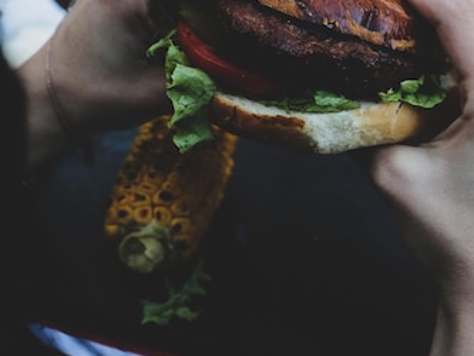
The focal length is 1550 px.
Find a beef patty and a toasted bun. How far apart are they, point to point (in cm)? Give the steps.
Beef patty: pixel (309, 51), depth ~ 66.4 cm
Toasted bun: pixel (330, 124), depth ~ 66.4 cm
Gap across the image ~ 3.2 cm
Depth gap = 66.4 - 66.4 = 0.0 cm
Distance = sqrt(gap across the image**2 + depth gap**2) = sqrt(3.2**2 + 0.0**2) = 3.2 cm
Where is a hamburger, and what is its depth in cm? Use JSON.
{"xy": [305, 54], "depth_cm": 66.4}
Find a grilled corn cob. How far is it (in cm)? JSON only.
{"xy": [165, 197], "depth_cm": 71.6}
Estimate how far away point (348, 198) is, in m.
0.769
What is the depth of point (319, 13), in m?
0.663
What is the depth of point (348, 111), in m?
0.666
